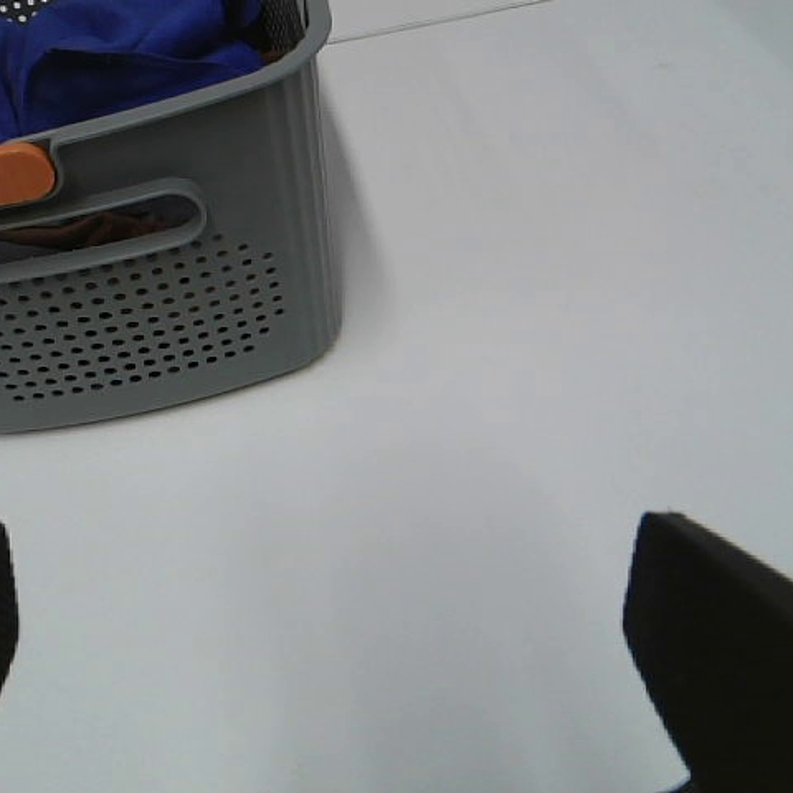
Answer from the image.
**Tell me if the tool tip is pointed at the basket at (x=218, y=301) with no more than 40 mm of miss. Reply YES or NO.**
NO

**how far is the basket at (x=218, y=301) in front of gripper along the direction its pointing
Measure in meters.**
Roughly 0.283 m ahead of the tips.

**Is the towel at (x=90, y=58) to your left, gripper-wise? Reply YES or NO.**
YES

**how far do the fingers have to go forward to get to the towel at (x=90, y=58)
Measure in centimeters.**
Around 41.9 cm forward.

